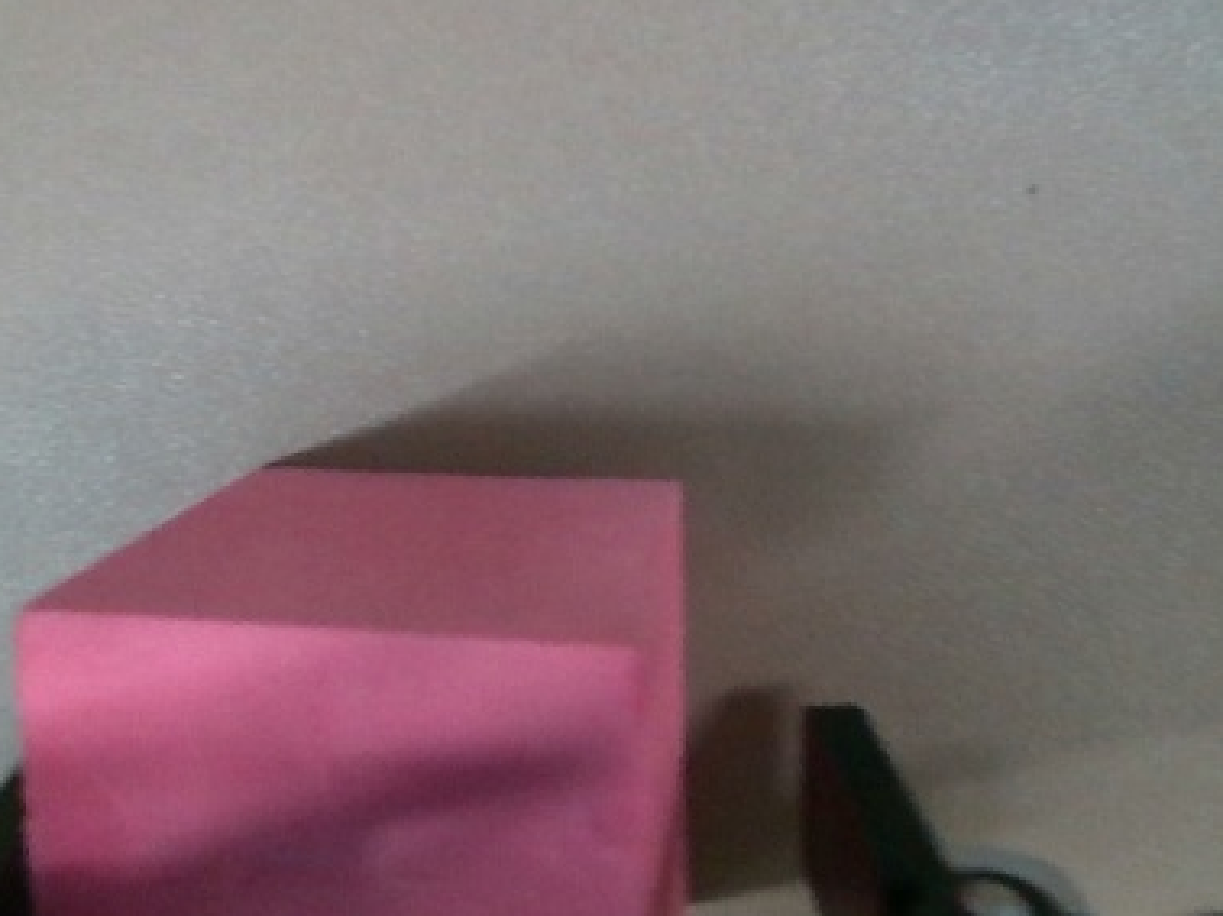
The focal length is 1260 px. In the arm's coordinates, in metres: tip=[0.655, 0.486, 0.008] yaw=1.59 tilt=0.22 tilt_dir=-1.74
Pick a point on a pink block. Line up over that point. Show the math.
Pink block: at (357, 723)
Spot straight below the gripper: (465, 732)
Offset right in the picture ≈ 0.005 m, after correcting for the viewing angle (in raw pixels, the point is left of the landing spot)
Offset up in the picture ≈ 0.026 m
Picture right, in the arm's axes = (cos(yaw), sin(yaw)) = (cos(1.59), sin(1.59)) = (-0.019, 1.000)
Picture up, in the arm's axes = (-sin(yaw), cos(yaw)) = (-1.000, -0.019)
Move = offset right × picture right + offset up × picture up = 0.005 × (-0.019, 1.000) + 0.026 × (-1.000, -0.019) = (-0.026, 0.005) m
Goal = tip + move = (0.655, 0.486) + (-0.026, 0.005) = (0.629, 0.491) m
Distance to move = √((-0.026)² + 0.005²) = 0.026 m
Lined up before moving (within 0.02 m)? 0.026 ≥ 0.02, so no
